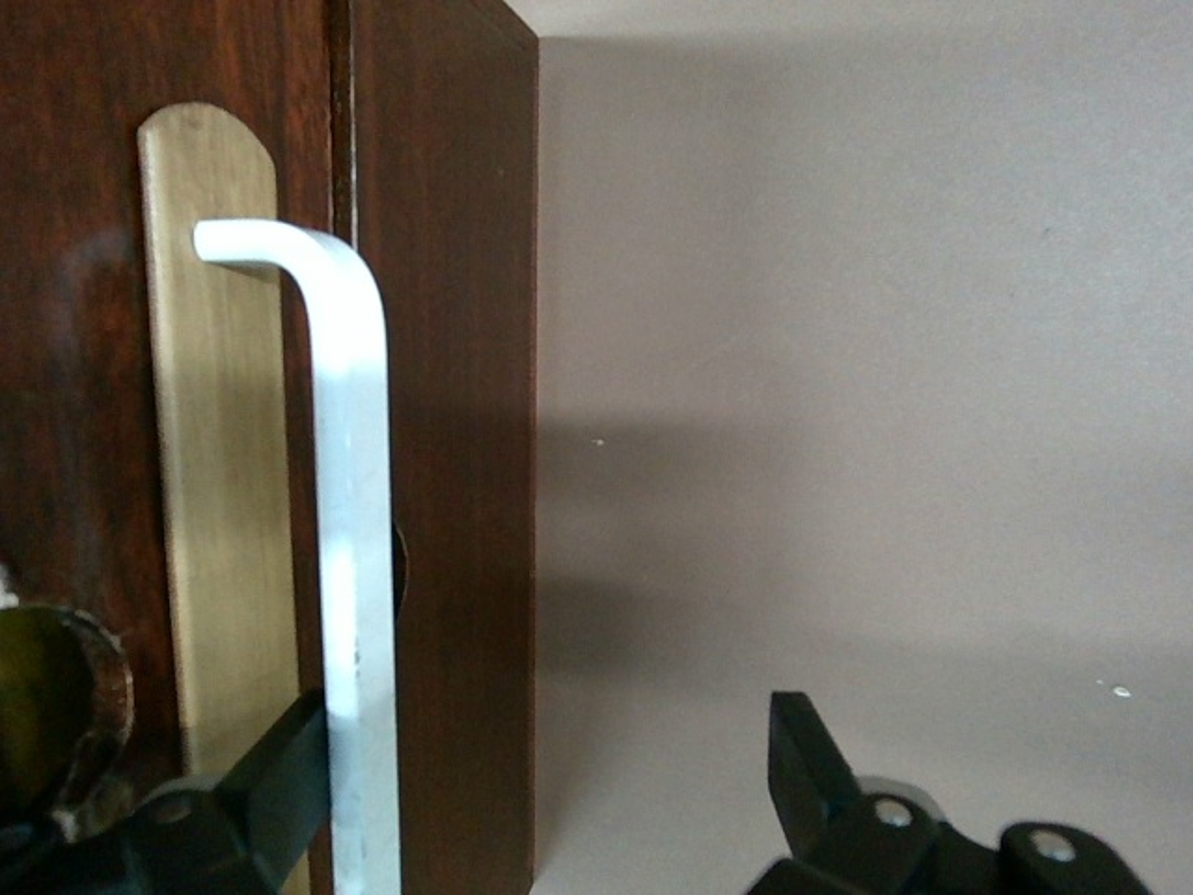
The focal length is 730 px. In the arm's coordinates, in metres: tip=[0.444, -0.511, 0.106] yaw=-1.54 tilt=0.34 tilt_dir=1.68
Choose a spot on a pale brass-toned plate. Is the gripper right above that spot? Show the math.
Pale brass-toned plate: pixel (215, 467)
Where the gripper would land: (676, 585)
Offset right in the picture ≈ -0.050 m
Offset up in the picture ≈ 0.065 m
Picture right, in the arm's axes = (cos(yaw), sin(yaw)) = (cos(-1.54), sin(-1.54)) = (0.031, -1.000)
Picture up, in the arm's axes = (-sin(yaw), cos(yaw)) = (1.000, 0.031)
Move = offset right × picture right + offset up × picture up = -0.050 × (0.031, -1.000) + 0.065 × (1.000, 0.031) = (0.063, 0.052) m
Goal = tip + move = (0.444, -0.511) + (0.063, 0.052) = (0.507, -0.459) m
Distance to move = √(0.063² + 0.052²) = 0.082 m
Lined up (within 0.02 m)? 0.082 ≥ 0.02, so no
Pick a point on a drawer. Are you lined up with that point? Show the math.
Drawer: pixel (75, 485)
Where the gripper would land: (676, 585)
Offset right in the picture ≈ -0.055 m
Offset up in the picture ≈ 0.065 m
Picture right, in the arm's axes = (cos(yaw), sin(yaw)) = (cos(-1.54), sin(-1.54)) = (0.031, -1.000)
Picture up, in the arm's axes = (-sin(yaw), cos(yaw)) = (1.000, 0.031)
Move = offset right × picture right + offset up × picture up = -0.055 × (0.031, -1.000) + 0.065 × (1.000, 0.031) = (0.063, 0.057) m
Goal = tip + move = (0.444, -0.511) + (0.063, 0.057) = (0.507, -0.454) m
Distance to move = √(0.063² + 0.057²) = 0.085 m
Lined up (within 0.02 m)? 0.085 ≥ 0.02, so no
